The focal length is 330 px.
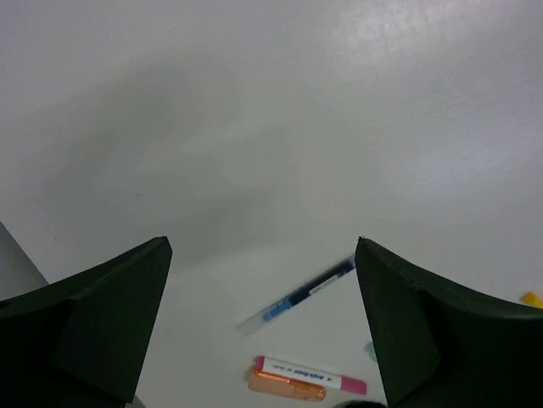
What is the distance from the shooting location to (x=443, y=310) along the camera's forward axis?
0.07 metres

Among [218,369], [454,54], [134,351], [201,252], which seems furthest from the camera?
[218,369]

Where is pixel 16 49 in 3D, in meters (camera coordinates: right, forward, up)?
(-0.185, 0.236, 0.111)

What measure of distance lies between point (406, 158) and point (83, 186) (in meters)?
0.27

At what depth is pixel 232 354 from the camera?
34.4 centimetres

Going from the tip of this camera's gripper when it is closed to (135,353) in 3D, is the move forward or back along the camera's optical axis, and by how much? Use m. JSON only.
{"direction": "back", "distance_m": 0.036}

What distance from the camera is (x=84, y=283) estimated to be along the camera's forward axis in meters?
0.09

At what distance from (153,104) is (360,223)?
0.19 meters

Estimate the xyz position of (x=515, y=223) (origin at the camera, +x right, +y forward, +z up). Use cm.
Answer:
(20.7, 28.2, -1.6)

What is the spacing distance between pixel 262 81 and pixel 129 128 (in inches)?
4.31

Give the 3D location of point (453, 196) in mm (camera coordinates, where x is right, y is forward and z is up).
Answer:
(148, 274, 6)

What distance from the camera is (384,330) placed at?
0.362 feet

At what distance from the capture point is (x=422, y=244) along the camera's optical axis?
29.1cm

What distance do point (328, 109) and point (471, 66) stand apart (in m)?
0.10

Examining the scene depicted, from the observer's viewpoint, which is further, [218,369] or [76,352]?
[218,369]

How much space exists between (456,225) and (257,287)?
0.18m

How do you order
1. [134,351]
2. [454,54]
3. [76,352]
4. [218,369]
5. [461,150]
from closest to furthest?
[76,352]
[134,351]
[454,54]
[461,150]
[218,369]

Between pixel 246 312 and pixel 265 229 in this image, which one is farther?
pixel 246 312

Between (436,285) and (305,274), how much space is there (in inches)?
8.73

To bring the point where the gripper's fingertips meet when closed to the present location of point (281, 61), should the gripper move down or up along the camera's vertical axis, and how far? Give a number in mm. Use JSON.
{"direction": "up", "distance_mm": 120}

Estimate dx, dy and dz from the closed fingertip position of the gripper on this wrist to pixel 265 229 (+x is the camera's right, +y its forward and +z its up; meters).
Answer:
(-0.002, 0.139, -0.003)

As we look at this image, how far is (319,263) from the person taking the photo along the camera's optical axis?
30.0cm

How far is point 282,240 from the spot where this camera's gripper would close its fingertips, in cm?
14.4

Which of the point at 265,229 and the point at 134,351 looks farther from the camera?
the point at 265,229

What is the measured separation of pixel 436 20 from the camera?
0.23 metres

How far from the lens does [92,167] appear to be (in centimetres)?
26.9

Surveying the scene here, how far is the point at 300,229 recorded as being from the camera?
0.29 metres
